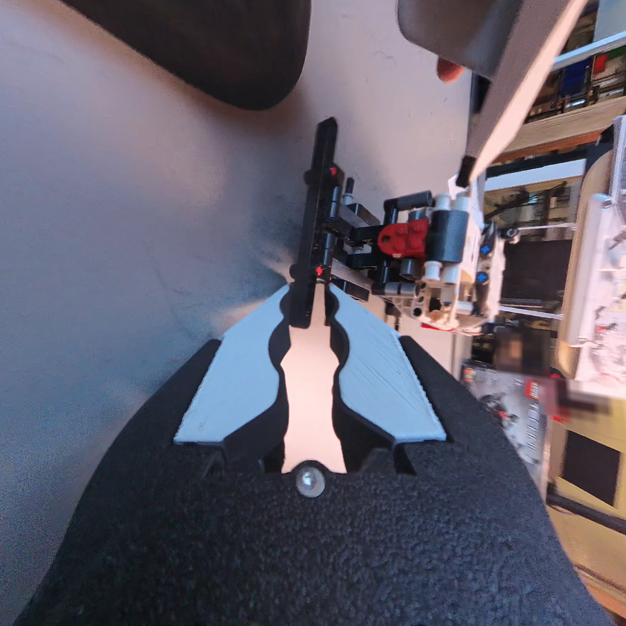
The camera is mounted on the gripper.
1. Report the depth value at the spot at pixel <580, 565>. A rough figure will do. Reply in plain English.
The scene depth at the spot at pixel <580, 565> is 3.2 meters.
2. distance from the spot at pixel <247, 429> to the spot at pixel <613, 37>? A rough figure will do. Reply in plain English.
The estimated distance from the spot at pixel <613, 37> to the spot at pixel <247, 429> is 4.4 meters.
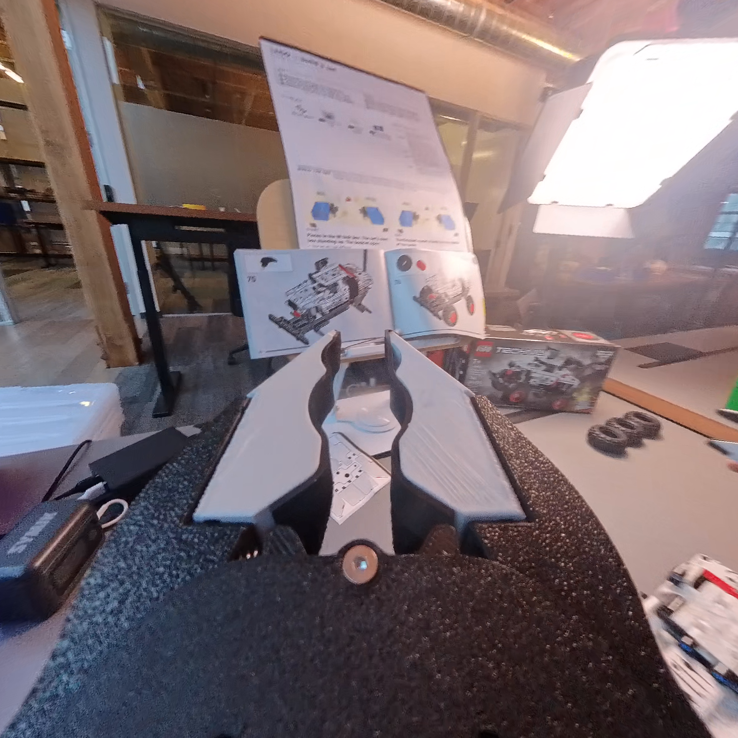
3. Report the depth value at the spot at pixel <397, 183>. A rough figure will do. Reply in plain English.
The scene depth at the spot at pixel <397, 183> is 0.5 meters.
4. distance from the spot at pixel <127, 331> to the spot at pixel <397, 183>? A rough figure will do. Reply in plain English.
The estimated distance from the spot at pixel <397, 183> to the spot at pixel <127, 331> is 2.3 meters.
